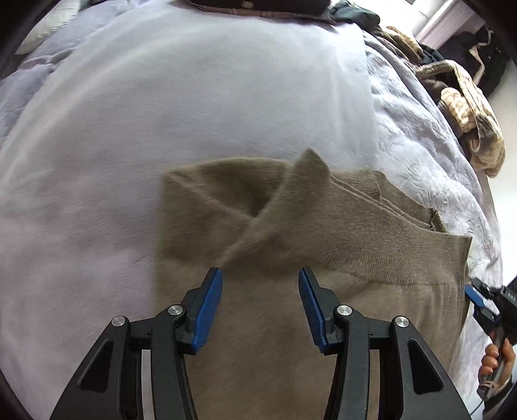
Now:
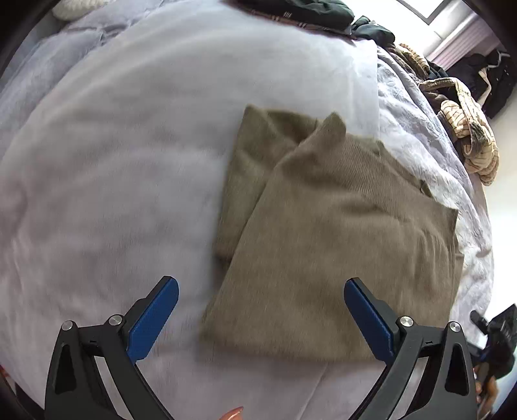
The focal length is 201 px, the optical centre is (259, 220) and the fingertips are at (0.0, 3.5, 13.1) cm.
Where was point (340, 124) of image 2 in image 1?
[319, 167]
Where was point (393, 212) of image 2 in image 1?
[395, 279]
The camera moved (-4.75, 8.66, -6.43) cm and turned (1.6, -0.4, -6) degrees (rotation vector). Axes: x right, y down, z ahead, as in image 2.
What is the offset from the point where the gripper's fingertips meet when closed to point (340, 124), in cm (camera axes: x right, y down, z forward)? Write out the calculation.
Same point in image 1: (319, 167)
Lens distortion: too large to triangulate
Estimated depth: about 21.8 cm
Right of the camera: about 10.2 cm
Down from the camera: about -12.1 cm
Offset = (right, down, depth) - fingertips = (10.2, -12.1, 21.8) - (0.0, 3.5, 13.1) = (10.2, -15.6, 8.7) cm
If I closed now, would that point be between the fingertips? no
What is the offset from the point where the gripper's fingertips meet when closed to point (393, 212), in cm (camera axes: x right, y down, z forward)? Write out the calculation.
Same point in image 1: (395, 279)
Lens distortion: too large to triangulate
Estimated depth: about 22.7 cm
Right of the camera: about 18.0 cm
Down from the camera: about -1.0 cm
Offset = (right, down, depth) - fingertips = (18.0, -1.0, 22.7) - (0.0, 3.5, 13.1) = (18.0, -4.5, 9.6) cm
If I closed now, would that point be between the fingertips? no
